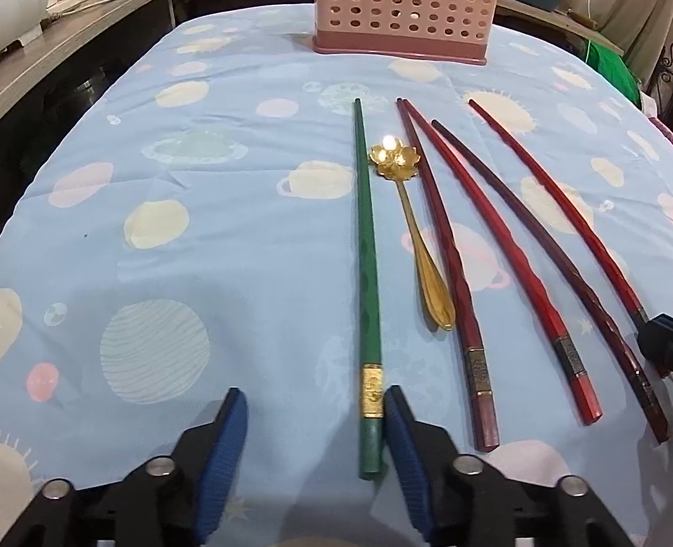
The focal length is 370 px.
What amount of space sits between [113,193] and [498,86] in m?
0.328

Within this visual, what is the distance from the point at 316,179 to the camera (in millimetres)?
193

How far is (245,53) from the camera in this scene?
0.314 m

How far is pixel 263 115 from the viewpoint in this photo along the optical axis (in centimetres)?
23.3

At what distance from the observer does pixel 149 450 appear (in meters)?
0.107

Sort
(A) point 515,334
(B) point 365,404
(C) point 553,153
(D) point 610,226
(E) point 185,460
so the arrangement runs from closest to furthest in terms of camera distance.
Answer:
1. (E) point 185,460
2. (B) point 365,404
3. (A) point 515,334
4. (D) point 610,226
5. (C) point 553,153

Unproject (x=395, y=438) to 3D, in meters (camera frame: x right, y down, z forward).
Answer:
(0.018, 0.048, 0.101)

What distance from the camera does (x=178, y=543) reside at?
0.057 m

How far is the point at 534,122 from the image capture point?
0.256 m

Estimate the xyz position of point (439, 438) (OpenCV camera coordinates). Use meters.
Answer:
(0.028, 0.043, 0.089)

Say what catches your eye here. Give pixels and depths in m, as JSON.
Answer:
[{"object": "gold flower spoon", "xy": [411, 215], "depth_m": 0.180}, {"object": "green chopstick", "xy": [365, 281], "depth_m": 0.153}]

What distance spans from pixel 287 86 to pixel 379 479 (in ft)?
0.877

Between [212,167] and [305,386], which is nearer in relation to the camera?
[305,386]

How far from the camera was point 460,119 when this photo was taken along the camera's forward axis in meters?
0.243

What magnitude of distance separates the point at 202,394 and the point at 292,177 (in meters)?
0.121

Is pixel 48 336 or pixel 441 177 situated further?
pixel 441 177

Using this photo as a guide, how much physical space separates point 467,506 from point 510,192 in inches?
6.89

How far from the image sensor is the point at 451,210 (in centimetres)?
18.4
